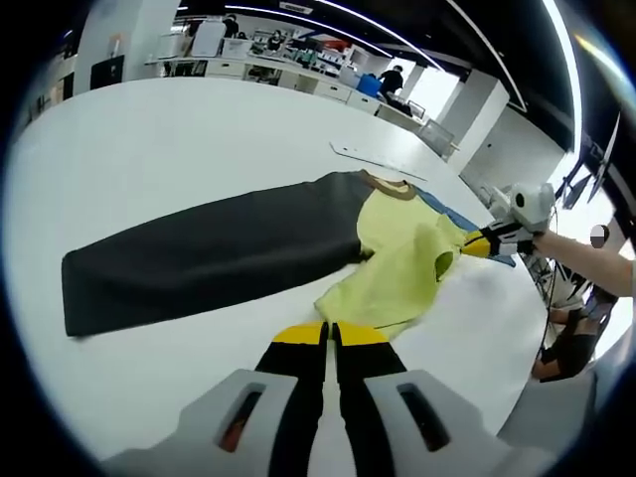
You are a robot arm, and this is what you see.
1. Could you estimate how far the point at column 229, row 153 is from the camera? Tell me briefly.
Estimated at 27 centimetres.
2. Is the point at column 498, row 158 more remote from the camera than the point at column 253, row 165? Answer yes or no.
yes
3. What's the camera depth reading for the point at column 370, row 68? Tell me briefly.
Somewhere near 519 centimetres.
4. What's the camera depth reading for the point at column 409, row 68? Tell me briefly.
Looks like 461 centimetres.
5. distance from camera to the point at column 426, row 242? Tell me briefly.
Looks like 22 centimetres.
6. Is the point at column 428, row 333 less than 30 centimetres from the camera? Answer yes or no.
yes
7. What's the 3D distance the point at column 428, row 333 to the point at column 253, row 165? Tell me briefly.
Close to 31 centimetres.
